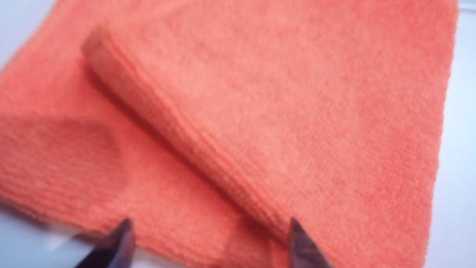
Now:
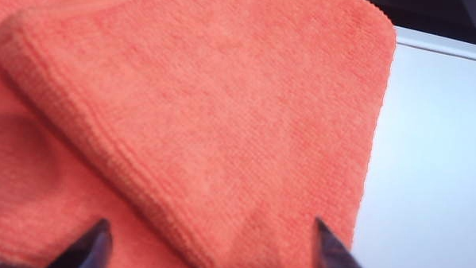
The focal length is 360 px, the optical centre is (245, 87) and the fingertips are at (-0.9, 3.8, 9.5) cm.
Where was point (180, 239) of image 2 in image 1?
[266, 216]
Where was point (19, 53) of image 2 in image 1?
[109, 58]
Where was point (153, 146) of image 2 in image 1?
[231, 132]
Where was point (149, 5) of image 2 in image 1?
[209, 3]
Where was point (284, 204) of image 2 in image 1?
[360, 180]
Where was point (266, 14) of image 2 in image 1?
out of view
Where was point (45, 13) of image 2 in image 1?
[127, 20]
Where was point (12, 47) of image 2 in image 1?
[102, 53]
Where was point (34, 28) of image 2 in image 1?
[120, 34]
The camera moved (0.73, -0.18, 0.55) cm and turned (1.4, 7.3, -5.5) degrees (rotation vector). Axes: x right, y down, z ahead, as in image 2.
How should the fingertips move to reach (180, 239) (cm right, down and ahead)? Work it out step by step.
Match in image 1: (266, 216)
Lens distortion: small
Corrected for the turn = (266, 216) rotated by (-1.4, -7.3, 5.5) degrees = (207, 226)
Parallax in x = 207 - 180 = 27 px
Pixels from centre = 207 - 245 = -38 px
Depth = (focal length × move right - pixels from centre × move ahead) / parallax = (360 × 0.73 - (-38) × 0.55) / 27 = (262.8 - (-20.9)) / 27 = 283.7 / 27 = 10.5 cm
Right of the camera = (x - centre x) × depth / focal length = (180 - 245) × 10.5 / 360 = -1.9 cm
Down from the camera = (y - centre y) × depth / focal length = (239 - 87) × 10.5 / 360 = 4.4 cm
From the fingertips = (right, down, depth) - fingertips = (-1.9, 4.4, 10.5) - (-0.9, 3.8, 9.5) = (-1.0, 0.6, 1.0) cm
If I closed now, would that point be between the fingertips? maybe
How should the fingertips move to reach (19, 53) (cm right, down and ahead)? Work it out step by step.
Match in image 1: (109, 58)
Lens distortion: small
Corrected for the turn = (109, 58) rotated by (-1.4, -7.3, 5.5) degrees = (57, 49)
Parallax in x = 57 - 19 = 38 px
Pixels from centre = 57 - 245 = -188 px
Depth = (focal length × move right - pixels from centre × move ahead) / parallax = (360 × 0.73 - (-188) × 0.55) / 38 = (262.8 - (-103.4)) / 38 = 366.2 / 38 = 9.6 cm
Right of the camera = (x - centre x) × depth / focal length = (19 - 245) × 9.6 / 360 = -6.0 cm
Down from the camera = (y - centre y) × depth / focal length = (53 - 87) × 9.6 / 360 = -0.9 cm
From the fingertips = (right, down, depth) - fingertips = (-6.0, -0.9, 9.6) - (-0.9, 3.8, 9.5) = (-5.1, -4.7, 0.1) cm
If I closed now, would that point be between the fingertips? no
